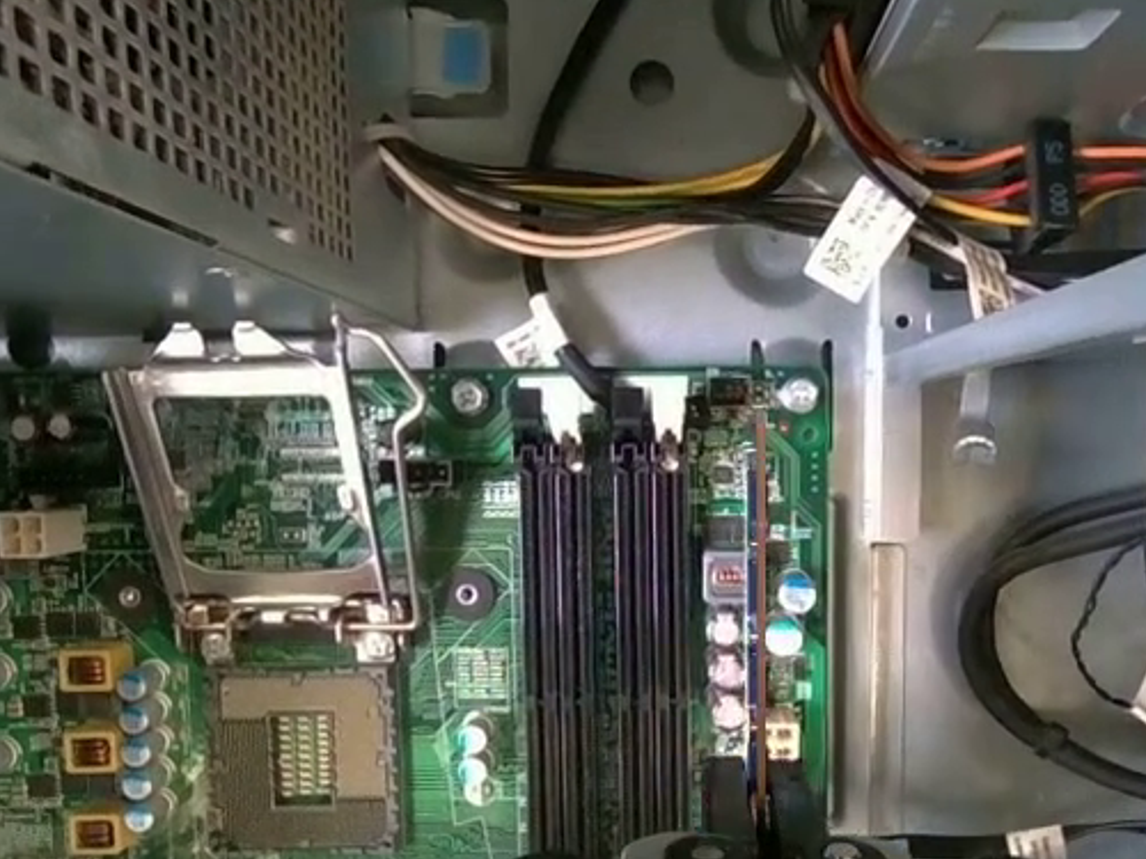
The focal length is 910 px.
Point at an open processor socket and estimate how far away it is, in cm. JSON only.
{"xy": [303, 736], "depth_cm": 20.2}
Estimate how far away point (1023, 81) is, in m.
0.157
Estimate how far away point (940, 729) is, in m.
0.222
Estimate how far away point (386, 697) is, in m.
0.200
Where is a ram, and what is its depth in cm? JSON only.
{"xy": [757, 601], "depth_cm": 19.5}
